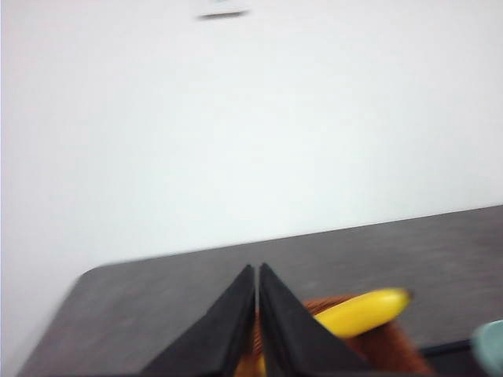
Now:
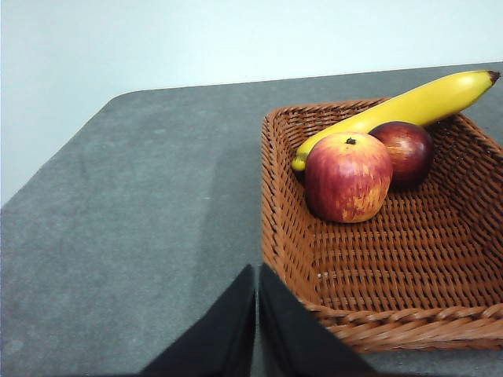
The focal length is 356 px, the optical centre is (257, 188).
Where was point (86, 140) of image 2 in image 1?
[56, 338]
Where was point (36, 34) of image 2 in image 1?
[11, 225]
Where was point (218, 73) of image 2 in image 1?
[183, 245]
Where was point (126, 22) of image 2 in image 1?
[99, 210]
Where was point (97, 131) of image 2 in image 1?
[67, 325]
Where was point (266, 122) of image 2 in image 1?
hidden
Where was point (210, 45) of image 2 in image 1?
[175, 223]
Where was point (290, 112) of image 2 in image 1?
hidden
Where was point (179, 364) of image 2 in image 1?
on the gripper
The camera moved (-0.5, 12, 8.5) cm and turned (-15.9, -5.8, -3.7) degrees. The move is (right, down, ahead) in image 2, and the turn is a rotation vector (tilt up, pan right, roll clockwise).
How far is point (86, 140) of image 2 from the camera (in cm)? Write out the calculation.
In image 1: (56, 338)
Lens distortion: small
With the camera's turn undone = (56, 338) rotated by (15.9, 5.8, 3.7) degrees = (107, 217)
Disparity in y = 217 - 140 = 77 px
Pixels from centre = 217 - 188 = 29 px
Depth = (focal length * move down - pixels from centre * move ahead) / disparity = (356 * 12 - 29 * 8.5) / 77 = (4272 - 246.5) / 77 = 4025.5 / 77 = 52.3 cm
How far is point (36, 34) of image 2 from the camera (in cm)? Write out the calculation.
In image 1: (11, 225)
Lens distortion: small
With the camera's turn undone = (11, 225) rotated by (15.9, 5.8, 3.7) degrees = (59, 112)
Disparity in y = 112 - 34 = 78 px
Pixels from centre = 112 - 188 = -76 px
Depth = (focal length * move down - pixels from centre * move ahead) / disparity = (356 * 12 - (-76) * 8.5) / 78 = (4272 - (-646)) / 78 = 4918 / 78 = 63.1 cm
